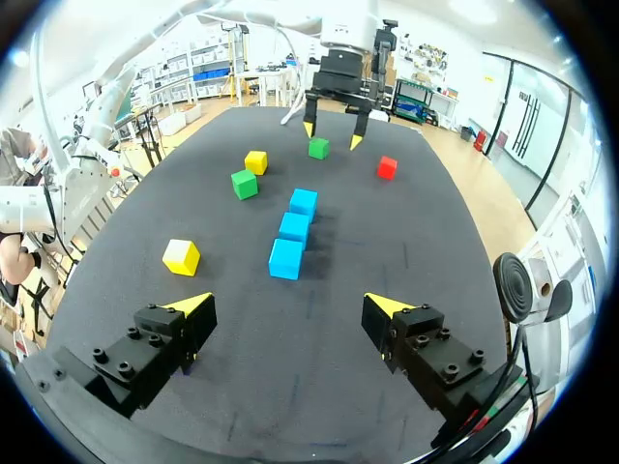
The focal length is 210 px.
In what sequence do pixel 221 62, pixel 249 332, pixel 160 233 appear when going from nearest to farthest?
1. pixel 249 332
2. pixel 160 233
3. pixel 221 62

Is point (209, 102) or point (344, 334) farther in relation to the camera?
point (209, 102)

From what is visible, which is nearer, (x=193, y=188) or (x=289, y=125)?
(x=193, y=188)

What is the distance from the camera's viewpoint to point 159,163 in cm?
37.7

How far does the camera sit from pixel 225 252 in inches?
9.21

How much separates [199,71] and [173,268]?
198.36 inches

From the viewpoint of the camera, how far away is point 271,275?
8.52 inches

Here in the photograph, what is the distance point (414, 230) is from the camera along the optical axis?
0.265m

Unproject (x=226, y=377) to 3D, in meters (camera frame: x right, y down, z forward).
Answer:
(-0.063, 0.140, 0.140)

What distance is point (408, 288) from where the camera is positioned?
20.5cm

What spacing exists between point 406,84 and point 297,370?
4.463 metres

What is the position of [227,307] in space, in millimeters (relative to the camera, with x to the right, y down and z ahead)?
(-69, 85, 188)

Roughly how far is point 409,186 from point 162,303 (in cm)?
42.6

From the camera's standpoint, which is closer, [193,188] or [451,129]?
[193,188]

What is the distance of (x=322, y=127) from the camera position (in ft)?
1.621

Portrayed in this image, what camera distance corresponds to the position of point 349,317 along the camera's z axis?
7.30 inches

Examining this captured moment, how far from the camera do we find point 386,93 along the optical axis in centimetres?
286.7

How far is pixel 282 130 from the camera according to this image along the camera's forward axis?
18.48 inches

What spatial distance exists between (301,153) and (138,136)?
356.7cm

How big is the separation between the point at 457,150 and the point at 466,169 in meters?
0.719

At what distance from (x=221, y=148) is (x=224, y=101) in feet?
13.022

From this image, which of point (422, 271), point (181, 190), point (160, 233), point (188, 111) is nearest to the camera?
point (422, 271)

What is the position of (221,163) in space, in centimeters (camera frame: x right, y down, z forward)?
(-14.5, -11.8, 36.4)
